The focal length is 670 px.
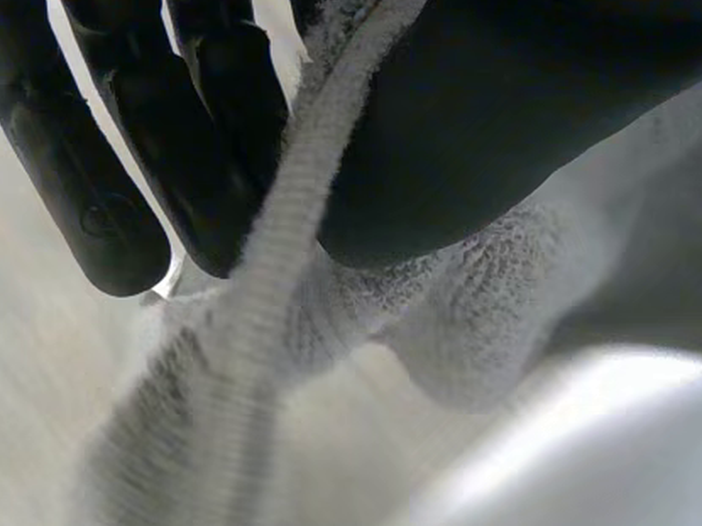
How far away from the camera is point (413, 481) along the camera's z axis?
0.604 metres

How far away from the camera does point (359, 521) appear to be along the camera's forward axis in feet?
1.921

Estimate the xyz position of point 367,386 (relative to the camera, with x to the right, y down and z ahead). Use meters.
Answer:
(0.014, 0.113, 0.607)

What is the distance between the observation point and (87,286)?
55.8 centimetres

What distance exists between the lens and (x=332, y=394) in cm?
59.8

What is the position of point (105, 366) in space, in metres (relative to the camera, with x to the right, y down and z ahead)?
(-0.211, 0.089, 0.553)

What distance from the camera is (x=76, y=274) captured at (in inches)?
21.96

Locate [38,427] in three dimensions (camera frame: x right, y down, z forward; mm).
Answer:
(-262, 137, 532)

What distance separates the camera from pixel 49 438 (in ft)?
1.748

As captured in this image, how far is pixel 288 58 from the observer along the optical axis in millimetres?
638

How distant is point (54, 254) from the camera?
0.556 meters

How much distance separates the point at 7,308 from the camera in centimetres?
54.0
